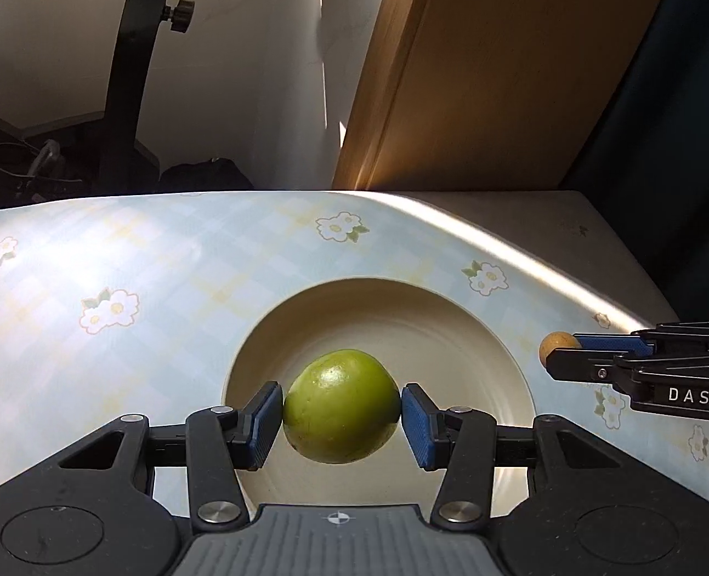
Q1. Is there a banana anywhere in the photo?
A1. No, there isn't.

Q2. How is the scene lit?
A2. The lighting is uneven, with a bright streak of light across the tablecloth and a darker background.

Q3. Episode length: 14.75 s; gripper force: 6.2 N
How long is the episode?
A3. The episode is 14.75 s long.

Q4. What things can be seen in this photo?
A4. A green fruit held between gripper fingers, a round plate, a flowered tablecloth, a second gripper holding a small tan ball, and a brown wooden panel behind the table.

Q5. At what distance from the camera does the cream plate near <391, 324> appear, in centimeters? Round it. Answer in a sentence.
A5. In camera coordinates, the cream plate near <391, 324> has a depth of 29 centimetres.

